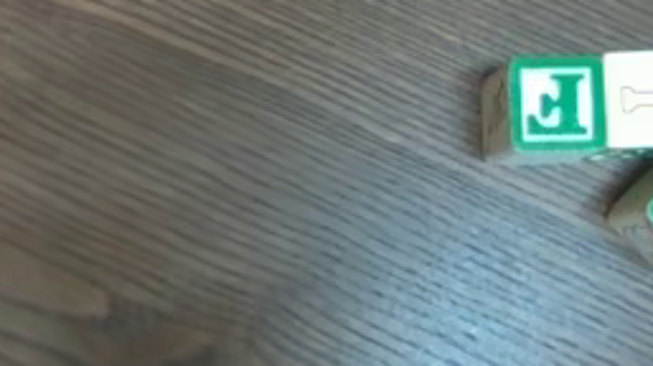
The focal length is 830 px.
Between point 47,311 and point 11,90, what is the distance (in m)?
0.078

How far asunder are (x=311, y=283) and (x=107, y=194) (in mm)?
76

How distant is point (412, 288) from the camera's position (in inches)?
11.23

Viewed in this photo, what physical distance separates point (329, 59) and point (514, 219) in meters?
0.085

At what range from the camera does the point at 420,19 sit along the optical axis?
0.973ft

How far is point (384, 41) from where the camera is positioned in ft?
0.966

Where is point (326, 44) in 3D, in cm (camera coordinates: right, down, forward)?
(-0.1, -4.8, 29.3)

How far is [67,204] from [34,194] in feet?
0.039

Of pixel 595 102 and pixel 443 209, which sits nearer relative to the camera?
pixel 595 102

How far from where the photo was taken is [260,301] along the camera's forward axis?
280mm

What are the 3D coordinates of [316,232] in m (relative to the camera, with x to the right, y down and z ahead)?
(-0.004, 0.017, 0.284)

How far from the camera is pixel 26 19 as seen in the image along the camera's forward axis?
28.4 centimetres

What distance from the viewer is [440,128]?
0.960 ft

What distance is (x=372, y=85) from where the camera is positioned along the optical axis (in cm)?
29.2

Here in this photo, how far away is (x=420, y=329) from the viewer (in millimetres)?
284

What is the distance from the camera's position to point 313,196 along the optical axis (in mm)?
286

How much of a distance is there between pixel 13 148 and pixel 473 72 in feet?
0.530

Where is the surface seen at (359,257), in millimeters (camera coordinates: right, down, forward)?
(11, 26, 285)

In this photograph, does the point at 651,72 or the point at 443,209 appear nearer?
the point at 651,72

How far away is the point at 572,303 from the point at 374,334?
69 millimetres
